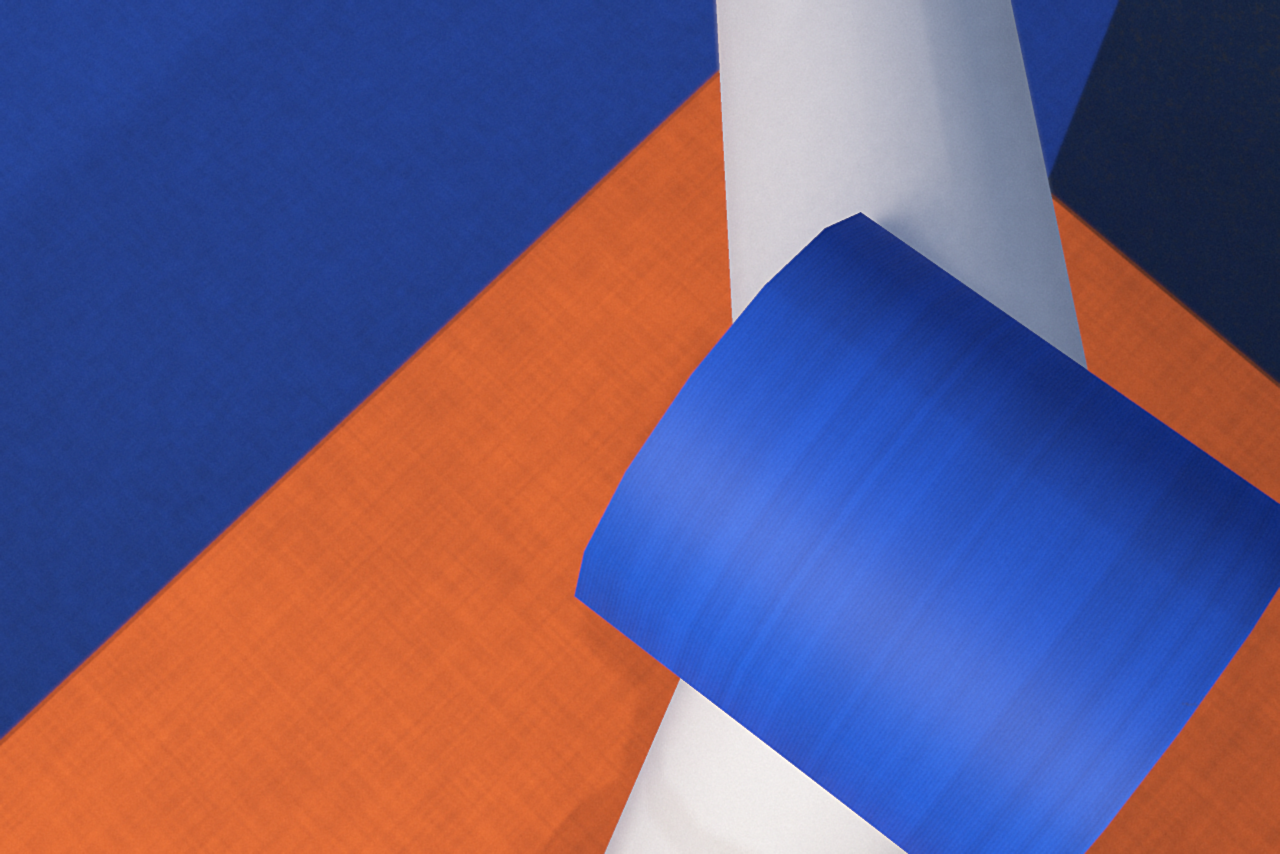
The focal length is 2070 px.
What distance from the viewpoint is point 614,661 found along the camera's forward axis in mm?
515

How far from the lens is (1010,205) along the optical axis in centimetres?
23.3

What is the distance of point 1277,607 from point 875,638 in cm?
34.9

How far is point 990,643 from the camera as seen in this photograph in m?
0.193

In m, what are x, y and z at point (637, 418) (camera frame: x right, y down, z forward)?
(-0.001, -0.002, 0.534)

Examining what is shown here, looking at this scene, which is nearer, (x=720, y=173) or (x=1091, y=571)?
(x=1091, y=571)

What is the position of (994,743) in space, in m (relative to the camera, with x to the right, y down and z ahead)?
(0.033, 0.030, 0.193)

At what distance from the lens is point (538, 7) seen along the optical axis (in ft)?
4.247

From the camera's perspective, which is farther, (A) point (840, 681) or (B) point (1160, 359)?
(B) point (1160, 359)

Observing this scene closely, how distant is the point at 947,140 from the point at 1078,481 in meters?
0.055

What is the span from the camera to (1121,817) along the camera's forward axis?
0.500 meters

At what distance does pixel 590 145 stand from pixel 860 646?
42.77 inches

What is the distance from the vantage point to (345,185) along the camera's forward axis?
1.259m

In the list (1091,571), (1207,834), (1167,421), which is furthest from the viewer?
(1167,421)

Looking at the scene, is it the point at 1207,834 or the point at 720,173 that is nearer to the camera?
the point at 1207,834

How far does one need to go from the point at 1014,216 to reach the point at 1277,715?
0.313m

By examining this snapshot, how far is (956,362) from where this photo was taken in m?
0.203

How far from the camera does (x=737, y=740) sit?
0.232m

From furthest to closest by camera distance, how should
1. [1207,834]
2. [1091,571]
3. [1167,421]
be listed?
[1167,421], [1207,834], [1091,571]

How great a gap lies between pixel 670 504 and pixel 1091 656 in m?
0.042

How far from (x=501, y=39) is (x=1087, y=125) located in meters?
0.405

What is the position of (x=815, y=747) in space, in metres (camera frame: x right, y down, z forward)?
(0.018, 0.032, 0.206)

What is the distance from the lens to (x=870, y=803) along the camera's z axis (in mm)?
207
